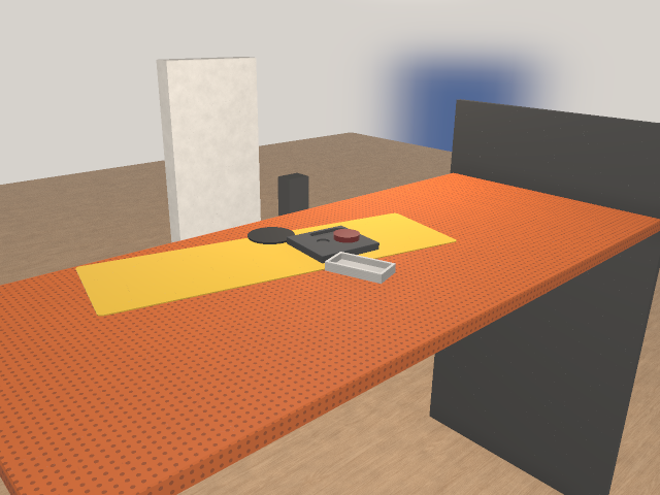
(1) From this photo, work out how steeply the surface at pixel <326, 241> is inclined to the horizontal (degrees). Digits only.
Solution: 5
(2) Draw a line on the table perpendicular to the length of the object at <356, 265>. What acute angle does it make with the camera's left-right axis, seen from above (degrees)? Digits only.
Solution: 60
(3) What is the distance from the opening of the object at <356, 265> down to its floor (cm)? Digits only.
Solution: 1.2
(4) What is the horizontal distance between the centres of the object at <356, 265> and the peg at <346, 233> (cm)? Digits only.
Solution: 13.4
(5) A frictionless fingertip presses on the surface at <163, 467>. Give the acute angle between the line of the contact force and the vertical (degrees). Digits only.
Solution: 0
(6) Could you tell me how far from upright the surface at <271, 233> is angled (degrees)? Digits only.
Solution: 90
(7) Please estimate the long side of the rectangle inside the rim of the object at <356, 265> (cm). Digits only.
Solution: 10.0
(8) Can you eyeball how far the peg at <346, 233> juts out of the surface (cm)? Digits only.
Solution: 1.1
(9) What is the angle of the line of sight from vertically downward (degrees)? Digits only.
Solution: 69
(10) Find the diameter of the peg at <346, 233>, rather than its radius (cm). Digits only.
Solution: 5.2
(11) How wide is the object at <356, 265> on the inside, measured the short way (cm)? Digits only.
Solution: 4.7
